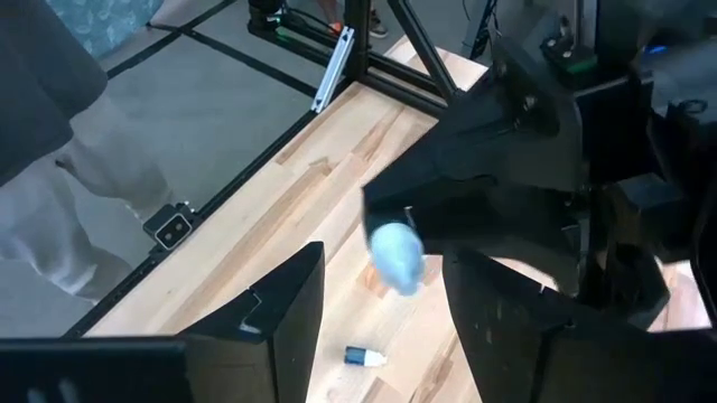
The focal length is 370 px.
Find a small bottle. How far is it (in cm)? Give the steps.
Pixel: (362, 357)
Edges: (346, 354), (387, 361)
Apparent size = √((387 - 346)² + (361 - 354)²) = 42 px
Real size ≈ 4.9 cm
Distance from the camera = focal length × real size / apparent size = 370 × 4.9 / 42 = 43.2 cm
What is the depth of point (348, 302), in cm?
46.9
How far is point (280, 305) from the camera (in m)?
0.068
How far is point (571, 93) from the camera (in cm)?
9.5
